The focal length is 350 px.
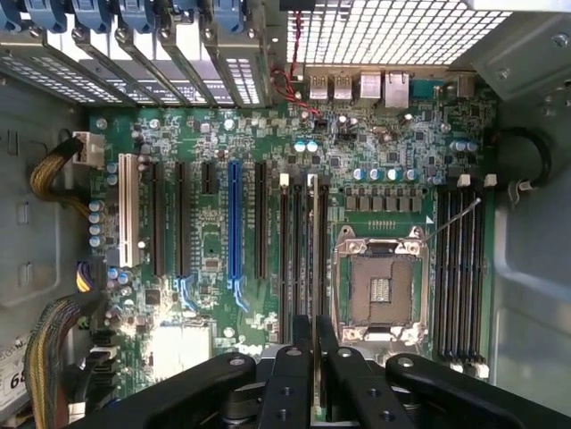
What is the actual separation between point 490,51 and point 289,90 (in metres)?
0.131

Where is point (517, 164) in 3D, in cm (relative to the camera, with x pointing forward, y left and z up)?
(25.3, -16.9, 3.9)

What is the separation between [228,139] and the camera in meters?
0.277

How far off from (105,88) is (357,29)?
6.45 inches

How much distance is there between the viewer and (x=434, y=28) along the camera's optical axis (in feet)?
0.604

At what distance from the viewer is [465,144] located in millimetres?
270

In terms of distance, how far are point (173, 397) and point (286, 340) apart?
0.209m

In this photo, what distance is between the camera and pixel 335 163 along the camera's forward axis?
277mm

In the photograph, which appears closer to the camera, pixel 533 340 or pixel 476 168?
pixel 533 340

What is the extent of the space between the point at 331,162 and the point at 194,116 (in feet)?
0.372

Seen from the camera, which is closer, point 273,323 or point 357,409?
point 357,409

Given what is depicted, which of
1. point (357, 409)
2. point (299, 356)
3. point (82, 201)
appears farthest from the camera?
point (82, 201)

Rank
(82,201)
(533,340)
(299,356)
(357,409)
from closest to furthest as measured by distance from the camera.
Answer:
(357,409), (299,356), (533,340), (82,201)

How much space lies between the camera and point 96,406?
0.264m

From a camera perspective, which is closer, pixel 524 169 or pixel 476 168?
pixel 524 169

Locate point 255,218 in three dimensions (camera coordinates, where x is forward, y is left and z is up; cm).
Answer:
(27.3, 2.3, 0.0)

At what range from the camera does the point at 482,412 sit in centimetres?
8.0

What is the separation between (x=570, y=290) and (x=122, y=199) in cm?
30.4

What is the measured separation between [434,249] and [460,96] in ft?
0.384

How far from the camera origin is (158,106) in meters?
0.275

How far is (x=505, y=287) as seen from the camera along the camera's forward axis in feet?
0.883

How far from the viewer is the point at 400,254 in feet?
0.915

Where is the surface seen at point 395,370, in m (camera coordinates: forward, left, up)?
(0.098, -0.031, -0.043)
